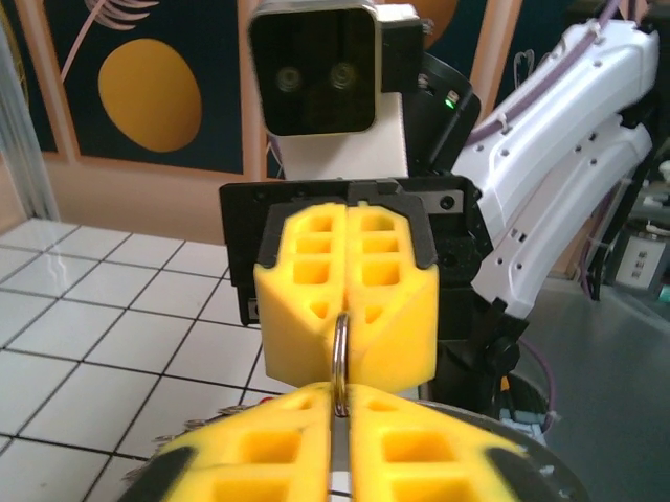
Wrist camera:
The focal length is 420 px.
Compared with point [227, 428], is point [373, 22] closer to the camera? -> no
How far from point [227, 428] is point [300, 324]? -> 34 mm
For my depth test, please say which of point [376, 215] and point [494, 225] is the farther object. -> point [494, 225]
